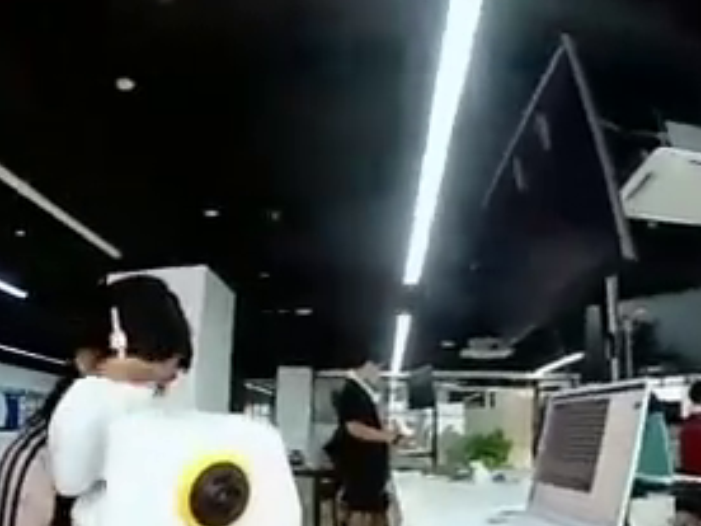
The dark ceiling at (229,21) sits 8.3 ft from the camera.
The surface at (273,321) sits 20.9 ft from the camera.
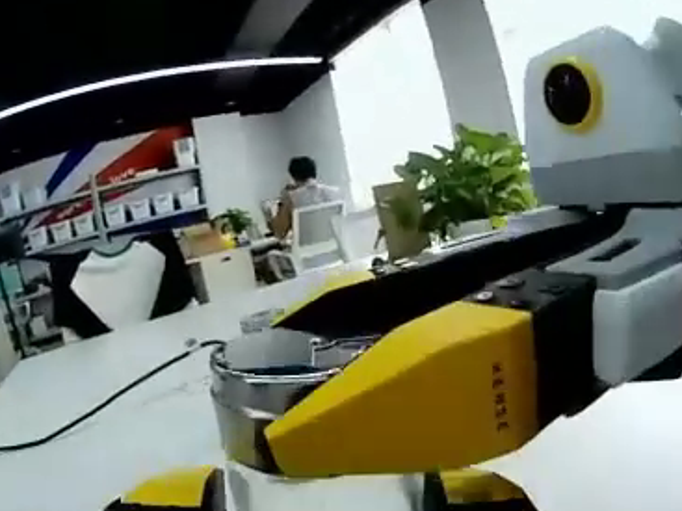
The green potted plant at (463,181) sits 2.9 ft from the camera.
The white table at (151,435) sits 1.3 ft from the camera.
